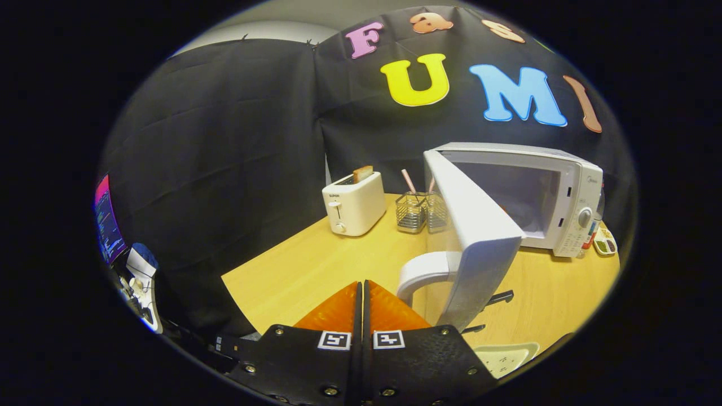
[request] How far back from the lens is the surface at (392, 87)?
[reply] 62 centimeters
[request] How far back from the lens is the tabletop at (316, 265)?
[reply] 42 centimeters
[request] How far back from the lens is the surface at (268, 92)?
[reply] 62 centimeters
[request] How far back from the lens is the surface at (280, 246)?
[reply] 53 centimeters
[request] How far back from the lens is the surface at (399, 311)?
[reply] 9 centimeters
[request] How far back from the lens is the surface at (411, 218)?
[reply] 49 centimeters
